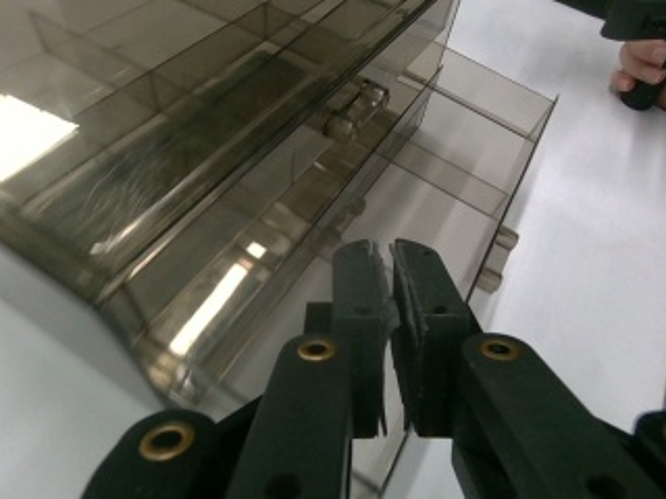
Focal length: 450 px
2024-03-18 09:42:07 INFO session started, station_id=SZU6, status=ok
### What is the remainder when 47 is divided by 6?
The remainder is 5.

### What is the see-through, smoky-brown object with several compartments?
A plastic drawer organizer

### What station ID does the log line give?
SZU6

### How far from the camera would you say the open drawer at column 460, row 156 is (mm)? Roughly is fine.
293 millimeters.

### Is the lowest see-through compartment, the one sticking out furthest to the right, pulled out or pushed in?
It is pulled out.

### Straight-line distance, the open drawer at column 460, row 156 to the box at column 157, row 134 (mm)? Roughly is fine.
213 millimeters.

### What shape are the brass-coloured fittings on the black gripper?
They are round, like small rings.

